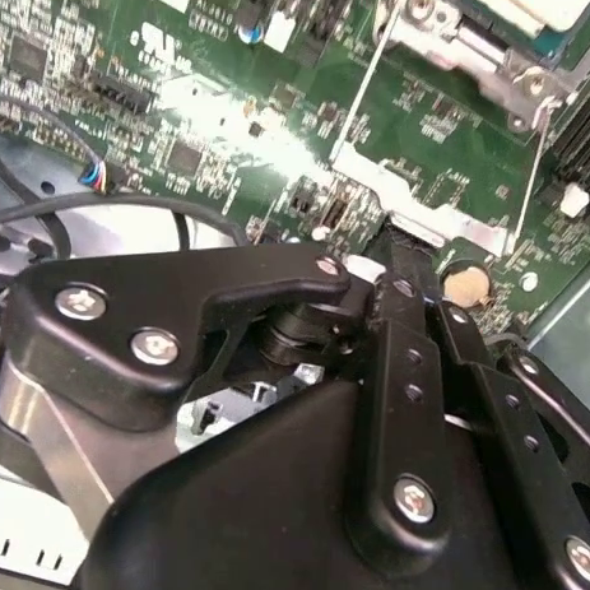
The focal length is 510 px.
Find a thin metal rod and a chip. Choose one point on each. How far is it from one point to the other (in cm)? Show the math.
Thin metal rod: pixel (340, 135), depth ≈ 18.4 cm
Chip: pixel (27, 57), depth ≈ 17.0 cm
Difference in the image plane ≈ 10.8 cm
Depth difference = 18.4 - 17.0 = 1.4 cm
Straight-line distance = √(difference in the image plane² + depth difference²) = √(10.8² + 1.4²) = 10.9 cm
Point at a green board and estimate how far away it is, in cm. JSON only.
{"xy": [426, 122], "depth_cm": 18.1}
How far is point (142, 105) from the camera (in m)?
0.178
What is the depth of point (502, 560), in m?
0.069
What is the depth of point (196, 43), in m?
0.167
